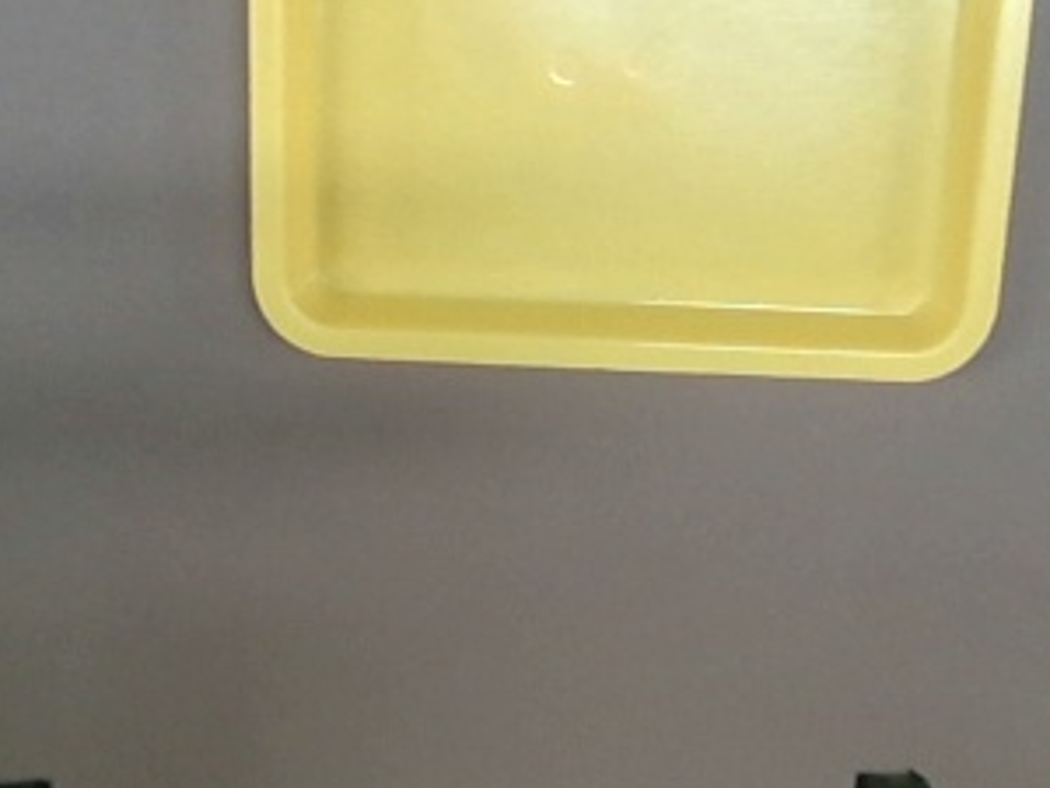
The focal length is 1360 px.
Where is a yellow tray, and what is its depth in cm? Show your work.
Pixel: (645, 40)
Edges: (255, 45), (1021, 75)
Size in the image = sqrt((1021 - 255)^2 + (75 - 45)^2) = 767 px
Real size: about 32.8 cm
Depth = focal length * real size / size in the image = 1360 * 32.8 / 767 = 58.2 cm
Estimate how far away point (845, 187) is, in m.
0.617
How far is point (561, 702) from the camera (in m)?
0.680
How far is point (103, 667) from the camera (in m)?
0.685
